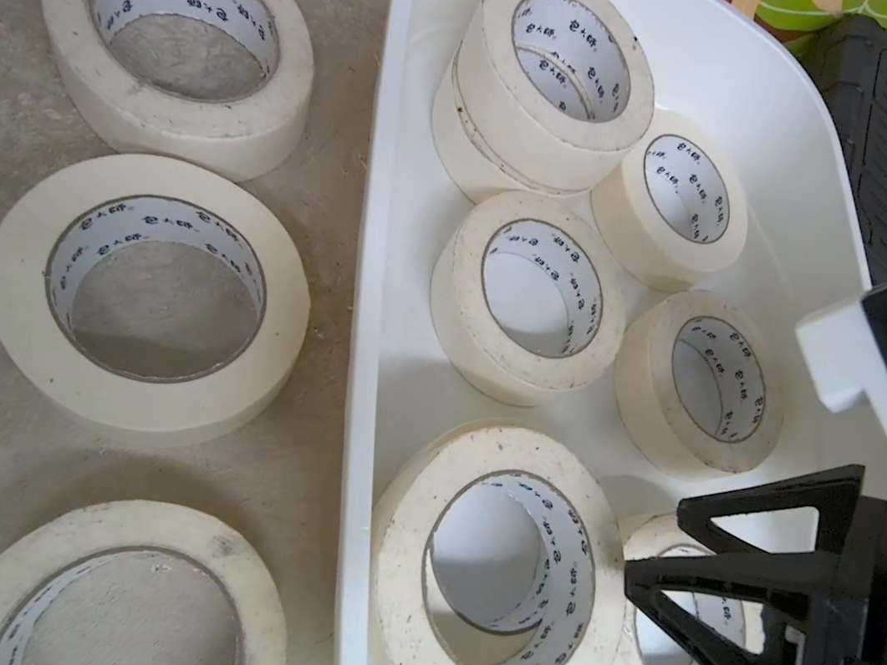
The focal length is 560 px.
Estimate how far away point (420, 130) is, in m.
0.35
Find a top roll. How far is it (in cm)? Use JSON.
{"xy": [554, 73], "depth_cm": 37.1}
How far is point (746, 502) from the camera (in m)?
0.25
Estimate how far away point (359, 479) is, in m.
0.20
